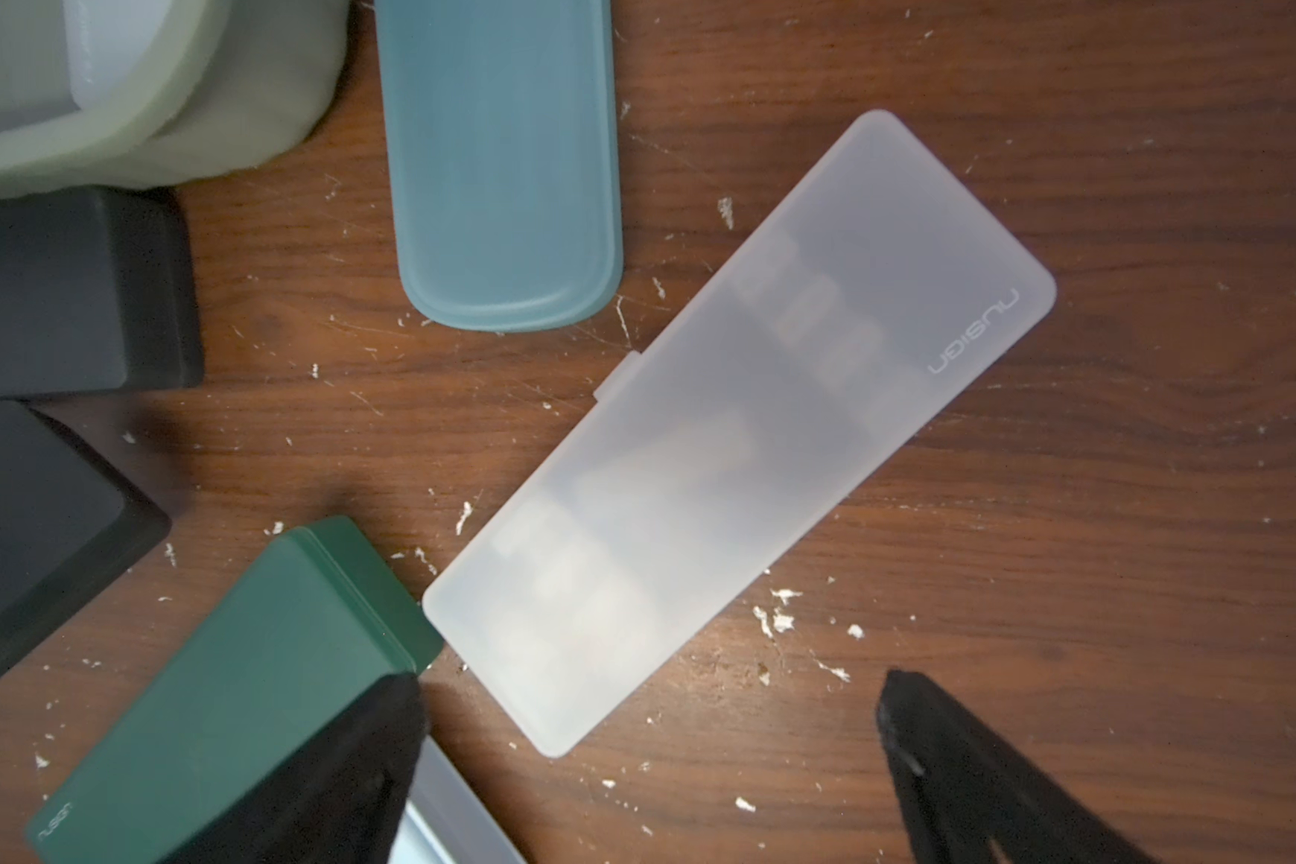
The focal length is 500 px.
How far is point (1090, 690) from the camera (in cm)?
15.8
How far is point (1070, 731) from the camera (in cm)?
16.0
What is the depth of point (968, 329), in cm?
13.4
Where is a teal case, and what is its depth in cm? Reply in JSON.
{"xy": [496, 46], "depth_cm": 15.7}
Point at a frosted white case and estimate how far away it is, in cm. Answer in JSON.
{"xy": [878, 291], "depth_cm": 13.8}
